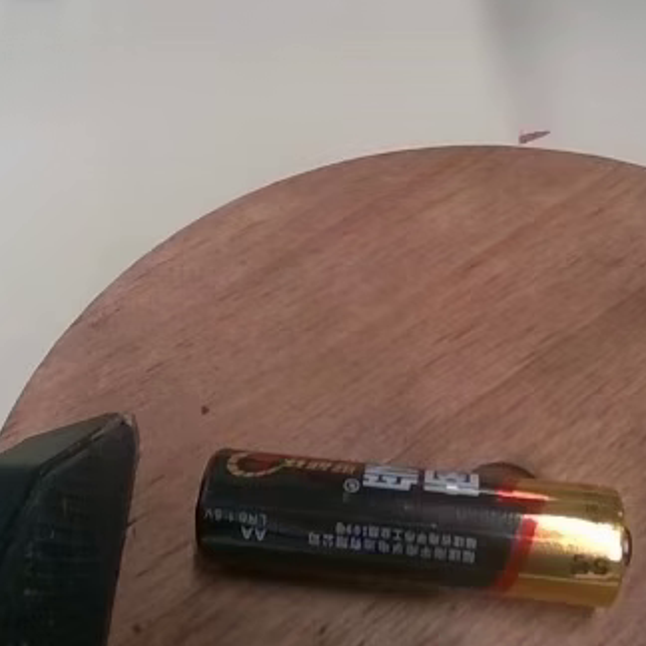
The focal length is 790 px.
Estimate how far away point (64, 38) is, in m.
0.174
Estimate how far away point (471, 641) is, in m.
0.089
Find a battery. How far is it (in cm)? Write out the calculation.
Pixel: (413, 525)
Opposite edges: (198, 497), (630, 544)
Size in pixels = √((630 − 198)² + (544 − 497)²) = 435 px
Physical size ≈ 4.8 cm
Depth = focal length × physical size / size in pixels = 790 × 4.8 / 435 = 8.7 cm
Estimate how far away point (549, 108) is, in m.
0.154
